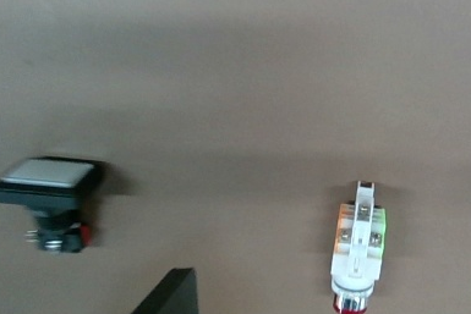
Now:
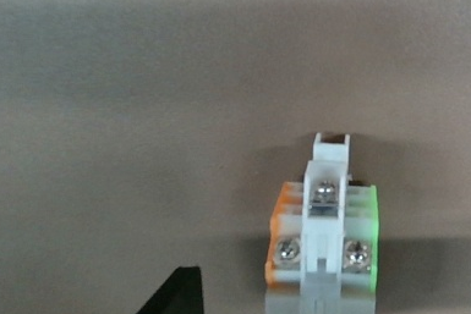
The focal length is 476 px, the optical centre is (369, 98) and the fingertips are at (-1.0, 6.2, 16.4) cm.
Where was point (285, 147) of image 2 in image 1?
[343, 186]
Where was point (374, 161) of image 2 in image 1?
[385, 197]
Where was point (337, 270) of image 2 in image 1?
[366, 244]
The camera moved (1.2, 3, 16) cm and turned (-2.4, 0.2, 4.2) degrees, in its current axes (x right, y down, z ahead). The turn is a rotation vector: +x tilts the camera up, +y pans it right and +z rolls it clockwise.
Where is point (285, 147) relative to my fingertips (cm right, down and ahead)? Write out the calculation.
Match in image 1: (343, 186)
Lens distortion: small
Without the rotation = (343, 186) rotated by (2.4, -0.2, -4.2) degrees = (347, 167)
Parallax in x = 347 - 285 = 62 px
Pixels from centre = 347 - 369 = -22 px
Depth = (focal length × move right - pixels from centre × move ahead) / parallax = (476 × 1.2 - (-22) × 16) / 62 = (571.2 - (-352)) / 62 = 923.2 / 62 = 14.9 cm
Right of the camera = (x - centre x) × depth / focal length = (285 - 369) × 14.9 / 476 = -2.6 cm
Down from the camera = (y - centre y) × depth / focal length = (147 - 98) × 14.9 / 476 = 1.5 cm
Offset = (right, down, depth) - fingertips = (-2.6, 1.5, 14.9) - (-1.0, 6.2, 16.4) = (-1.6, -4.7, -1.5) cm
Would the fingertips close on that exact spot? no
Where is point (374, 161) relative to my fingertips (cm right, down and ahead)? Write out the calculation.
Match in image 1: (385, 197)
Lens distortion: small
Without the rotation = (385, 197) rotated by (2.4, -0.2, -4.2) degrees = (390, 175)
Parallax in x = 390 - 374 = 16 px
Pixels from centre = 390 - 369 = 21 px
Depth = (focal length × move right - pixels from centre × move ahead) / parallax = (476 × 1.2 - 21 × 16) / 16 = (571.2 - 336) / 16 = 235.2 / 16 = 14.7 cm
Right of the camera = (x - centre x) × depth / focal length = (374 - 369) × 14.7 / 476 = 0.2 cm
Down from the camera = (y - centre y) × depth / focal length = (161 - 98) × 14.7 / 476 = 1.9 cm
Offset = (right, down, depth) - fingertips = (0.2, 1.9, 14.7) - (-1.0, 6.2, 16.4) = (1.2, -4.3, -1.7) cm
Would the fingertips close on that exact spot? no
